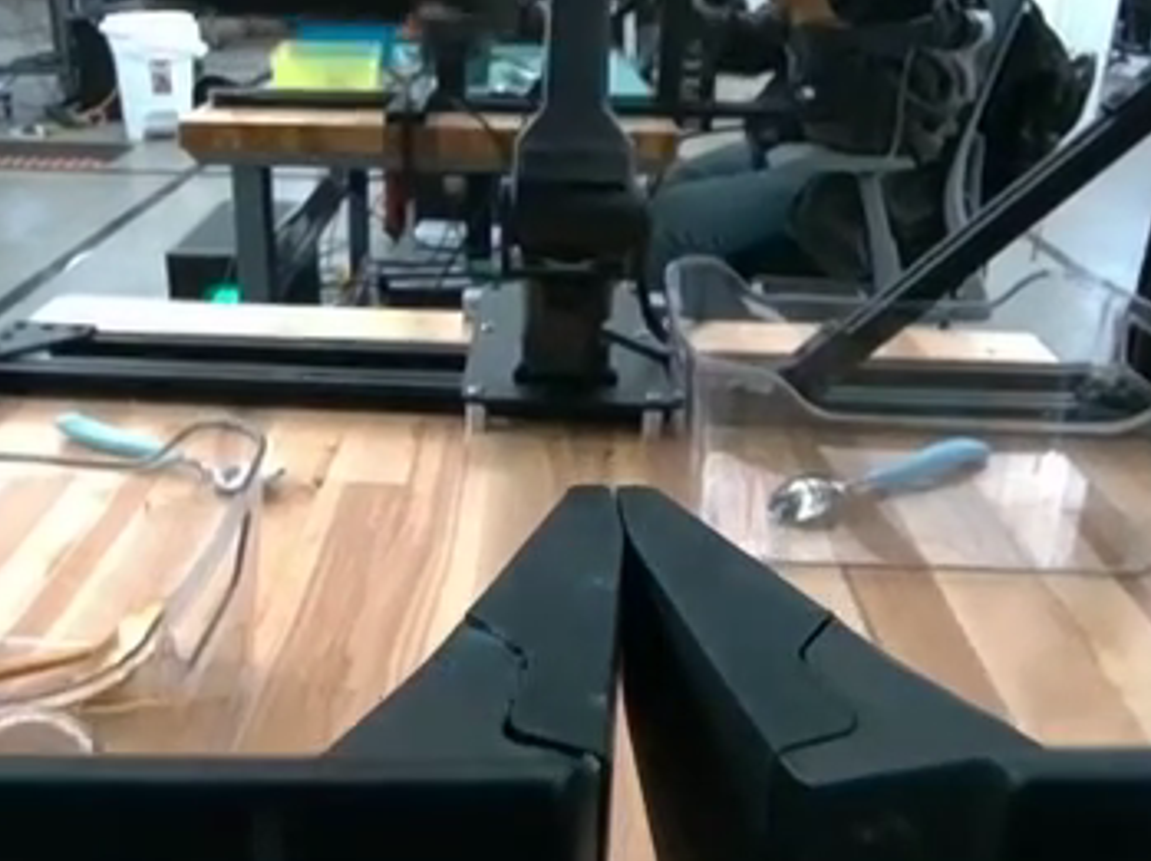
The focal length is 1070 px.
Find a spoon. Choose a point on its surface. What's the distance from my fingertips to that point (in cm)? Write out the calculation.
Where the fingertips would meet: at (620, 538), depth ≈ 11.0 cm
Spoon: at (803, 506), depth ≈ 52.2 cm
Forward = object depth - fingertip depth = 52.2 - 11.0 = 41.2 cm
Right of the fingertips ≈ 12.8 cm
Down from the fingertips ≈ 5.7 cm
Total distance = sqrt(forward^2 + right^2 + down^2) = sqrt(41.2^2 + 12.8^2 + 5.7^2) = 43.5 cm
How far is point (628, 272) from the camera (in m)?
0.657
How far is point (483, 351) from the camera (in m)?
0.707
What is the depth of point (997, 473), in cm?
51.1
